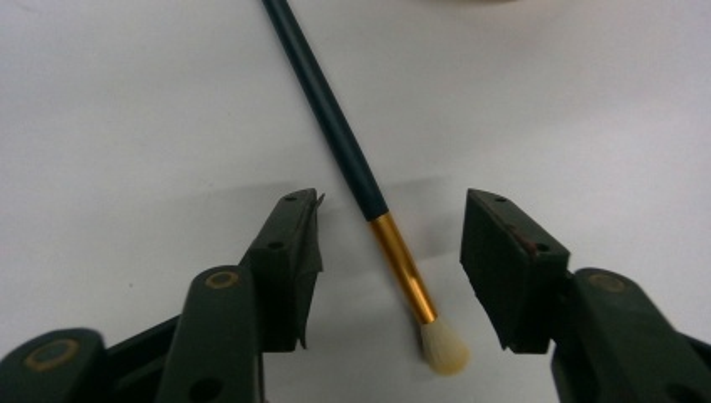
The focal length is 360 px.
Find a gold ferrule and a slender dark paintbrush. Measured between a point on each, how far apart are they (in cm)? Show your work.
Gold ferrule: pixel (383, 227), depth ≈ 11.2 cm
Slender dark paintbrush: pixel (445, 348), depth ≈ 11.6 cm
Gap across the image ≈ 4.4 cm
Depth gap = 11.6 - 11.2 = 0.4 cm
Total distance = sqrt(gap across the image^2 + depth gap^2) = sqrt(4.4^2 + 0.4^2) = 4.4 cm
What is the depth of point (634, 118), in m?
0.125
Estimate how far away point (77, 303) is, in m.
0.106
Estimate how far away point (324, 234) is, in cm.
11.4
